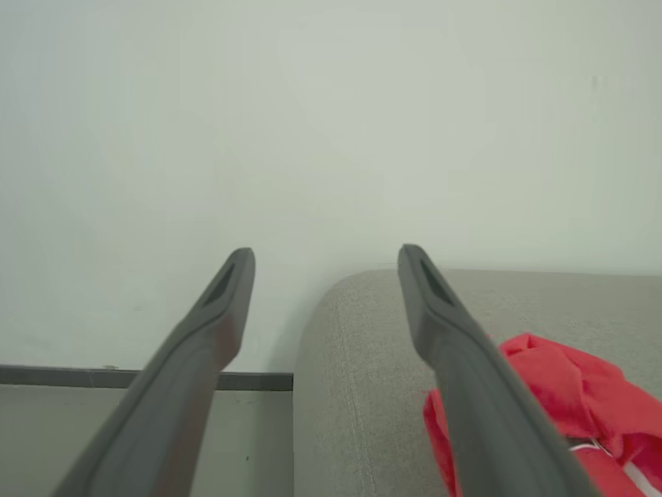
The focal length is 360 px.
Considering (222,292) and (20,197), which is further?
(20,197)

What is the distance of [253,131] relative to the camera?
0.415m

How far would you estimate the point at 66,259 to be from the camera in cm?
48.5

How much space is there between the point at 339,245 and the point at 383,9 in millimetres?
278

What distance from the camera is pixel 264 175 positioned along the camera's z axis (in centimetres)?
44.4

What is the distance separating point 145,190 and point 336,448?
36.3 centimetres

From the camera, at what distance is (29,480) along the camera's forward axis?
1.584 ft

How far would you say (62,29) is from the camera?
0.342m

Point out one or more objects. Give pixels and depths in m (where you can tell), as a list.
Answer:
- seat [608, 305]: 0.414 m
- garment [608, 407]

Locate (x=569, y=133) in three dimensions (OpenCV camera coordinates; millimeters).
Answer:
(283, -137, 444)

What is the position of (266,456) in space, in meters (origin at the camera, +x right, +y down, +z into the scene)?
(-0.102, 0.329, 0.574)

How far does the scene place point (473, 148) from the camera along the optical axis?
1.472 ft

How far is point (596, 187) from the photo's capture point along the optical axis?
19.17 inches

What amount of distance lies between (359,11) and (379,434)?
385mm

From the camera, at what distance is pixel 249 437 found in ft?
1.950

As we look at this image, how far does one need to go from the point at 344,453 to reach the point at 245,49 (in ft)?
1.275

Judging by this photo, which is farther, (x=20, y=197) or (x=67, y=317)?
(x=67, y=317)

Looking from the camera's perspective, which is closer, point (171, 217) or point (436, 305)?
point (436, 305)
